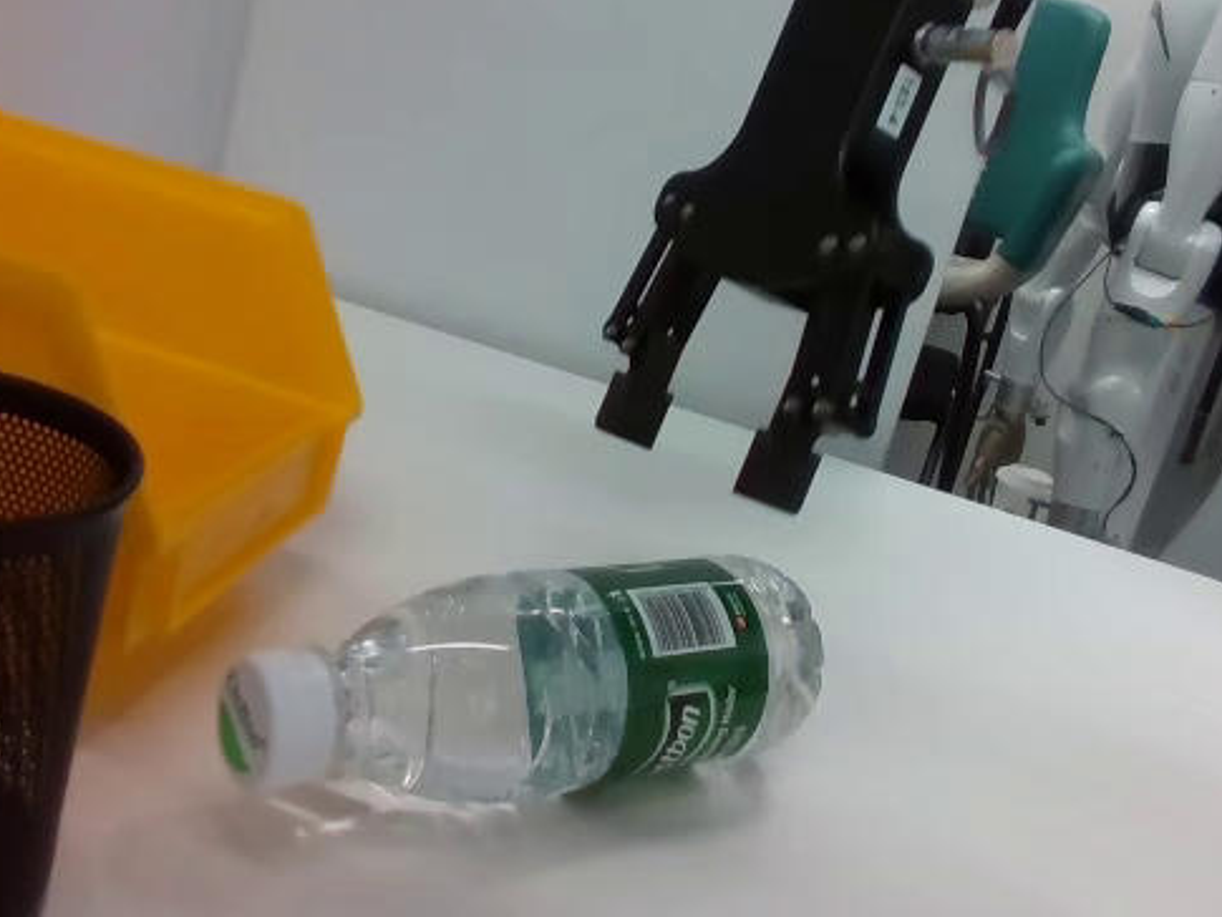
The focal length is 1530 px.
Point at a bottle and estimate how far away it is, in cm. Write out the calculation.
Location: (515, 683)
Edge pixels: (507, 576), (533, 793)
Apparent size = sqrt((533 - 507)**2 + (793 - 576)**2) = 219 px
Real size ~ 5.7 cm
Depth = focal length * real size / apparent size = 1530 * 5.7 / 219 = 39.8 cm
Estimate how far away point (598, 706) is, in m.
0.404
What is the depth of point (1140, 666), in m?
0.635
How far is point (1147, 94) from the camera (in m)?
1.894
